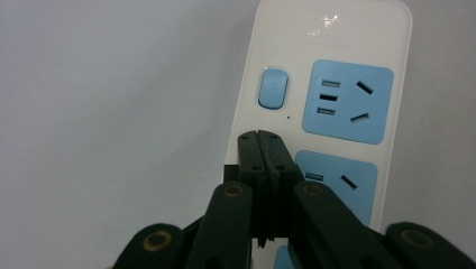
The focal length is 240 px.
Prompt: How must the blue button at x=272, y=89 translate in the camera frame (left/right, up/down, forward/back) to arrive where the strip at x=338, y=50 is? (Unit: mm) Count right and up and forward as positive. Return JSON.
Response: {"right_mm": 31, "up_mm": 17, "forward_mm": -3}

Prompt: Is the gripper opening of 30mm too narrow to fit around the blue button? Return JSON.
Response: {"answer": false}

